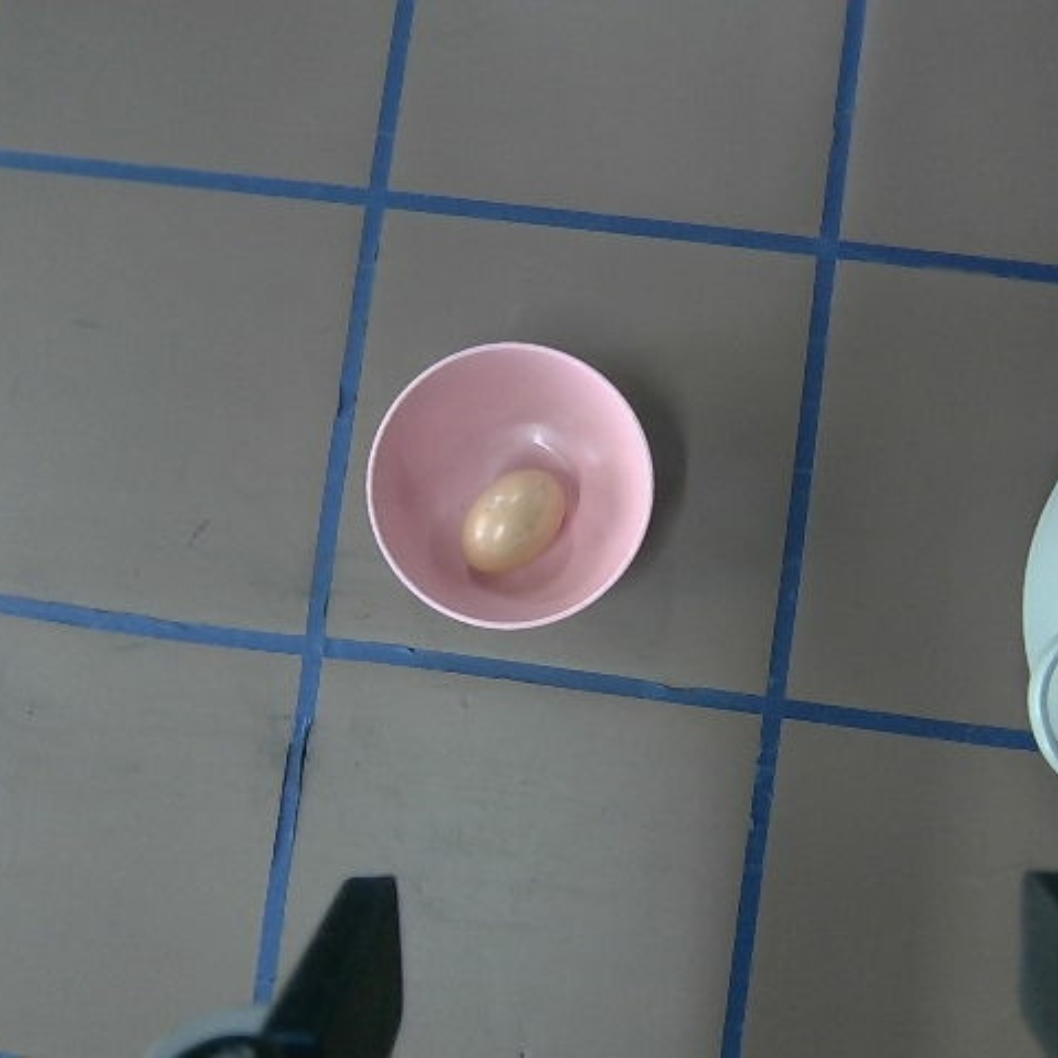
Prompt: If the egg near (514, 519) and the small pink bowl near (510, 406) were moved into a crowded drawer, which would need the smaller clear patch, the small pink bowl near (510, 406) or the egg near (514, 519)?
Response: The egg

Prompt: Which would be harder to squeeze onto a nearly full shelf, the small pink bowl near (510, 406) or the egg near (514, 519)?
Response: The small pink bowl

